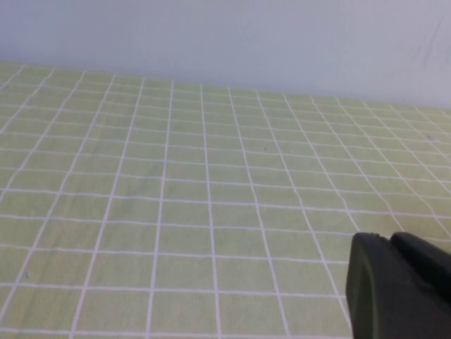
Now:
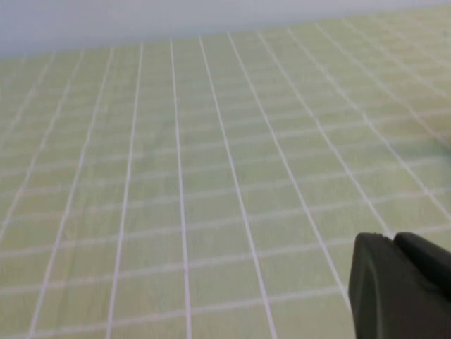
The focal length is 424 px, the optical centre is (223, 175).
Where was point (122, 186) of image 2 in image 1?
[98, 226]
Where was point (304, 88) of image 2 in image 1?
[292, 161]
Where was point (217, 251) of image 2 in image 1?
[183, 319]
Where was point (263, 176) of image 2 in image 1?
[241, 246]
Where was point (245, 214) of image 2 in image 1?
[217, 284]
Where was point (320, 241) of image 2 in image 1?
[287, 329]
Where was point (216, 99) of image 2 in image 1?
[207, 153]
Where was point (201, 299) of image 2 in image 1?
out of view
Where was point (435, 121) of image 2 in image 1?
[409, 224]
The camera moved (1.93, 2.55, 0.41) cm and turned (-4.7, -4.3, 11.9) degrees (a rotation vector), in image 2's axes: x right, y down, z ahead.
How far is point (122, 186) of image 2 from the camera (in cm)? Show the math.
In image 1: (98, 226)
Lens distortion: small
Corrected for the turn = (98, 226) rotated by (4.7, 4.3, -11.9) degrees = (142, 211)
Parallax in y = 211 − 186 = 25 px
Pixels from centre = 211 − 175 = 36 px
Depth = (focal length × move down − pixels from centre × move ahead) / parallax = (424 × 2.55 − 36 × 0.41) / 25 = (1081.2 − 14.76) / 25 = 1066.44 / 25 = 42.7 cm
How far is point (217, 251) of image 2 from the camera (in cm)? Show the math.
In image 1: (183, 319)
Lens distortion: small
Corrected for the turn = (183, 319) rotated by (4.7, 4.3, -11.9) degrees = (241, 283)
Parallax in y = 283 − 251 = 32 px
Pixels from centre = 283 − 175 = 108 px
Depth = (focal length × move down − pixels from centre × move ahead) / parallax = (424 × 2.55 − 108 × 0.41) / 32 = (1081.2 − 44.28) / 32 = 1036.92 / 32 = 32.4 cm
